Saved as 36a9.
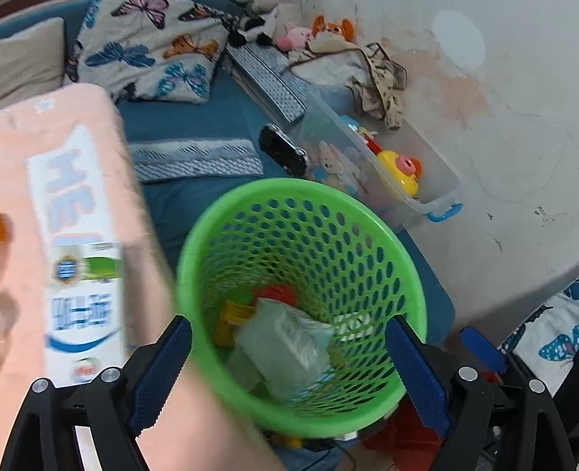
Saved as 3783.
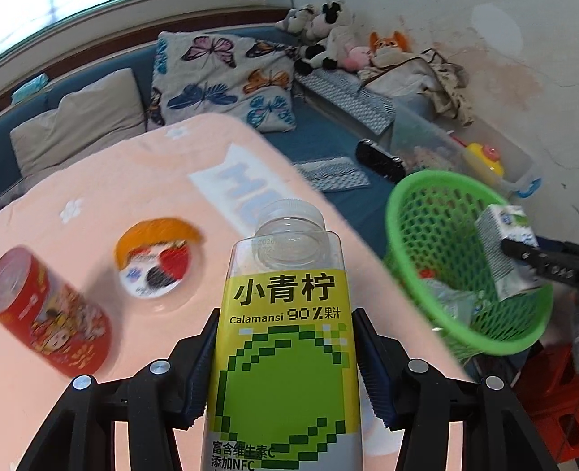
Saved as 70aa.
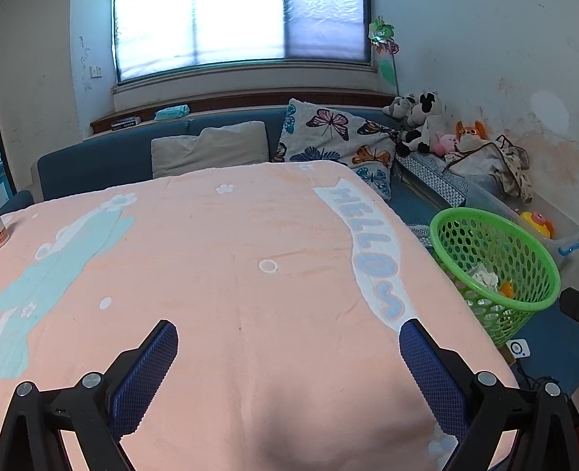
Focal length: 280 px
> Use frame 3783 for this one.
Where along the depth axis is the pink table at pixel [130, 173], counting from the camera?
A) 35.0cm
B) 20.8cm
A
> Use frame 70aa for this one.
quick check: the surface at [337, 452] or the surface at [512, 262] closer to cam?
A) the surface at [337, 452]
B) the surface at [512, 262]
A
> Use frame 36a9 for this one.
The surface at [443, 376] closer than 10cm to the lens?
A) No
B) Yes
B
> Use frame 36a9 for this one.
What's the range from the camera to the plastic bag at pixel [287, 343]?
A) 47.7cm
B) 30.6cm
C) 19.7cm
B
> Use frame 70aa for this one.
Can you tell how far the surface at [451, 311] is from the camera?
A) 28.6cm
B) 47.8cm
A
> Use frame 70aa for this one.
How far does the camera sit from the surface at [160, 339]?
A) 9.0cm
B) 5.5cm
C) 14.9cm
A
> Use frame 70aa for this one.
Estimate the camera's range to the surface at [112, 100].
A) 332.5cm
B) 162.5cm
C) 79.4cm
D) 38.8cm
B
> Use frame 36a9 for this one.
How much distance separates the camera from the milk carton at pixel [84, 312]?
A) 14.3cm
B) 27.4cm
A
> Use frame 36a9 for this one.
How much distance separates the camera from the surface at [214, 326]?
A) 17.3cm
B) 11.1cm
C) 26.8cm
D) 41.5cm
D
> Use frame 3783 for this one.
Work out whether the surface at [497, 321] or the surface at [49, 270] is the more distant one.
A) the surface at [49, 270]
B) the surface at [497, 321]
B
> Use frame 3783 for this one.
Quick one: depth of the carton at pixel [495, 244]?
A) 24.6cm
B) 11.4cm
A
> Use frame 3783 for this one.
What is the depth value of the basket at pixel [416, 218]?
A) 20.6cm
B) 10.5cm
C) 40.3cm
C
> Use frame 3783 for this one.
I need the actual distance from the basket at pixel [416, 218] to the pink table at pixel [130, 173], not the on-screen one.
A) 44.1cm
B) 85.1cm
A
